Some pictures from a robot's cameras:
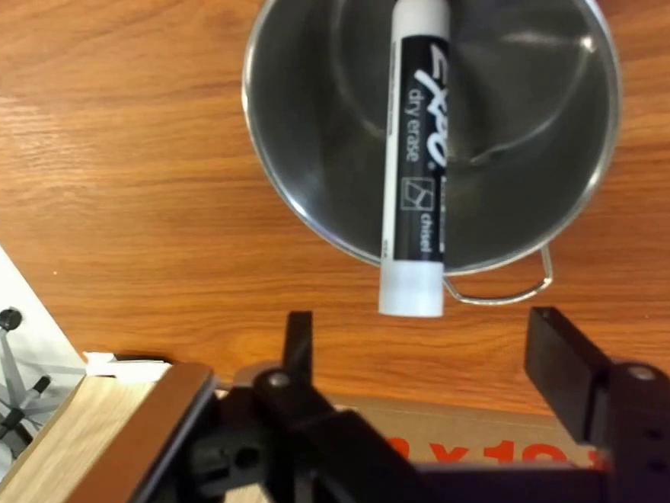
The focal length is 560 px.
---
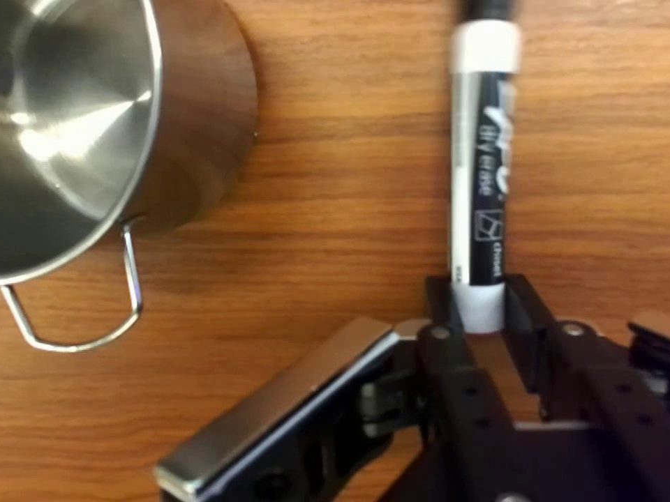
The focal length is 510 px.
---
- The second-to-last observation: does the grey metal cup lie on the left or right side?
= right
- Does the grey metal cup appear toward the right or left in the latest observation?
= left
